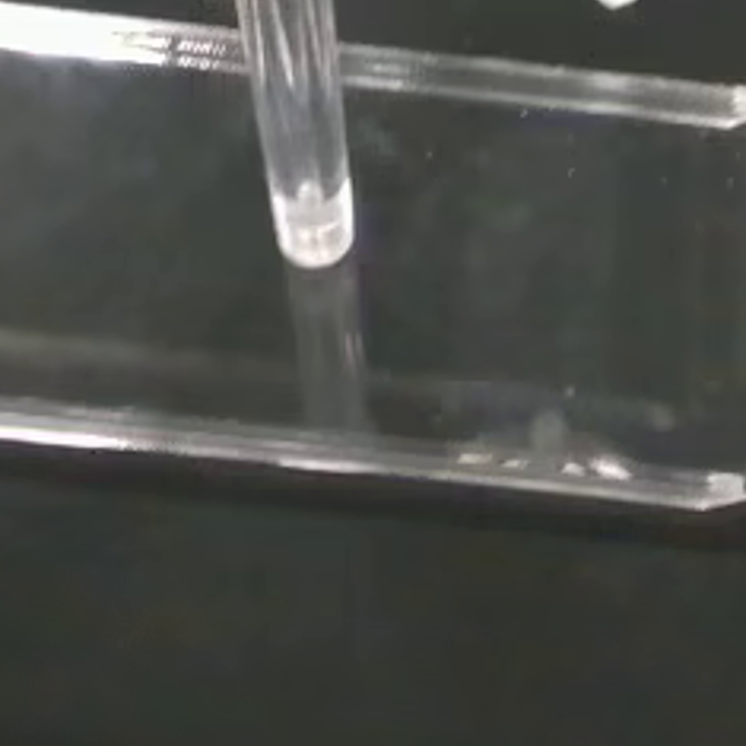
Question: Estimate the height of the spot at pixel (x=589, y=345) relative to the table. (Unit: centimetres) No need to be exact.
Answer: Approximately 0 cm.

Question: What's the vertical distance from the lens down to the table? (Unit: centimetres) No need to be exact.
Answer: Approximately 38 cm.

